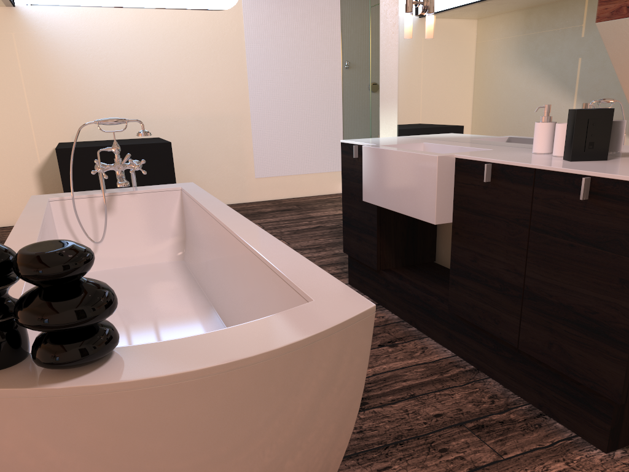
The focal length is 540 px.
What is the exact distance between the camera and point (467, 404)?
77.6 inches

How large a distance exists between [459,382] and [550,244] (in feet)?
2.26

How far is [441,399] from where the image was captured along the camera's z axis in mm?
2008

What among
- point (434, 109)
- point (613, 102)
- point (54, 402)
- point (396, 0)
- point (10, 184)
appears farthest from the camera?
point (10, 184)

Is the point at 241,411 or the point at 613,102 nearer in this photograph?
the point at 241,411

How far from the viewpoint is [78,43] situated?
5016mm

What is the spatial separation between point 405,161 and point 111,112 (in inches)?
155

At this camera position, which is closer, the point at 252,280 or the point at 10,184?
the point at 252,280

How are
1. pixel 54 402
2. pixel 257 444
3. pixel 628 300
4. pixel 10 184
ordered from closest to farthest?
pixel 54 402 < pixel 257 444 < pixel 628 300 < pixel 10 184

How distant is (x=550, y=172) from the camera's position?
166 cm

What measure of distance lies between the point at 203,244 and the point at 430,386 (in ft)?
3.71

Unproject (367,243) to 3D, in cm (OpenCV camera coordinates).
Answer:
(28, -8, 289)

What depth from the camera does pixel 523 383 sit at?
197cm

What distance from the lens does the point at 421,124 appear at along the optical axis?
9.48 ft

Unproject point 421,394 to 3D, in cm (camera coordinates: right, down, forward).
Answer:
(40, 51, 204)

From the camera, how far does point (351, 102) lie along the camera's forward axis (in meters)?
5.91

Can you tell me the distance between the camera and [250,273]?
5.44 ft

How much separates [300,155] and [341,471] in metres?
4.81

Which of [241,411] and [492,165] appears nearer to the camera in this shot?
[241,411]

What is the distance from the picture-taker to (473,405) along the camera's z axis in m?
1.96

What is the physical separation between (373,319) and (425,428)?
870mm

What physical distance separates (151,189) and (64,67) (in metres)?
3.03

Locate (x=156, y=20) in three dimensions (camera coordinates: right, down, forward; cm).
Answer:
(-151, -228, 522)
